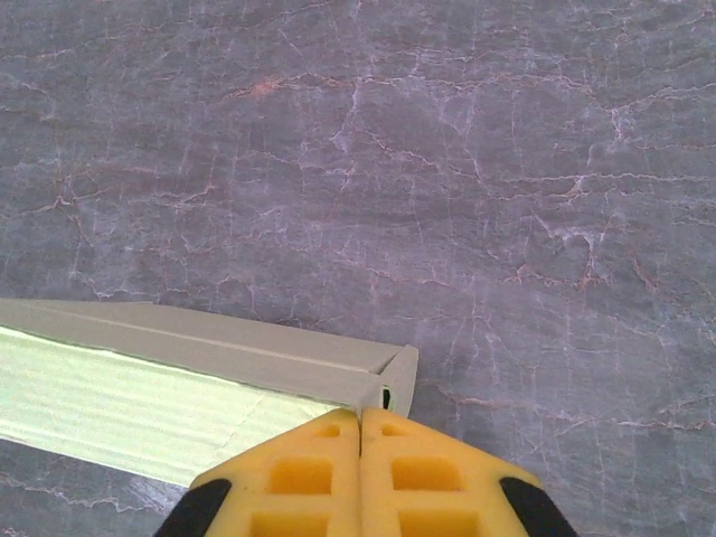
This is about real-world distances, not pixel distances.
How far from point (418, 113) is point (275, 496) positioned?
233 mm

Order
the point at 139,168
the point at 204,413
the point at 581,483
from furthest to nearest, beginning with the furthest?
the point at 139,168 > the point at 581,483 > the point at 204,413

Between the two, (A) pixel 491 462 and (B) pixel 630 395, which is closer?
(A) pixel 491 462

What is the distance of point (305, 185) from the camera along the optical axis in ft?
0.84

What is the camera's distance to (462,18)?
0.871 ft

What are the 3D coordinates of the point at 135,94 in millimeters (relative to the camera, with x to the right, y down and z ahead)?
(-154, -115, 294)

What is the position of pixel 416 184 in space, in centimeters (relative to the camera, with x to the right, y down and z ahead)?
(3.0, -4.5, 24.5)

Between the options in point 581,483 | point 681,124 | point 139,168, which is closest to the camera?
point 581,483

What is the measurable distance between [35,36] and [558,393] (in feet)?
1.39

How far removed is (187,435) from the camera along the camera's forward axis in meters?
0.13

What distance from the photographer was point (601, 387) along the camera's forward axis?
20.5 centimetres

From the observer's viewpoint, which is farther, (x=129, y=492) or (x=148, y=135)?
(x=148, y=135)

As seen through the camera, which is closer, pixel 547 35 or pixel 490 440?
pixel 490 440

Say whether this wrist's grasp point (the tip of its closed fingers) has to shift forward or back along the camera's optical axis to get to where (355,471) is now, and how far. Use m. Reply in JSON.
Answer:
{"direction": "back", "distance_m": 0.027}

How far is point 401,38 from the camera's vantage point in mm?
269

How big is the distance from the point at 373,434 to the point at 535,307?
0.17 meters

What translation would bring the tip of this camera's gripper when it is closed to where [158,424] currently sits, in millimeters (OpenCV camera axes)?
(-60, 12, 34)

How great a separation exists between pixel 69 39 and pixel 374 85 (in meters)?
0.23

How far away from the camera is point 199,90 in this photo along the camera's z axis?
0.29 m

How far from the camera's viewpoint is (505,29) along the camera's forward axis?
25.9 centimetres

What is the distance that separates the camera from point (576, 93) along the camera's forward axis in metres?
0.24

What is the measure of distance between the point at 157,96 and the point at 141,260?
0.371ft

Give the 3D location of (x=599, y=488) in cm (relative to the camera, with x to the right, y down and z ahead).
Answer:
(10.7, 10.1, 19.5)

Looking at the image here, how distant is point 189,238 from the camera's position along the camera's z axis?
0.854ft

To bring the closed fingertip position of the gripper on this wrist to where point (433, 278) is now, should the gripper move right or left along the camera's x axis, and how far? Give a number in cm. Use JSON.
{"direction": "right", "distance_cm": 3.7}

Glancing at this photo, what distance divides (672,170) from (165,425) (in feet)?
0.84

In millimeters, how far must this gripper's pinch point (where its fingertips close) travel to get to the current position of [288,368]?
42
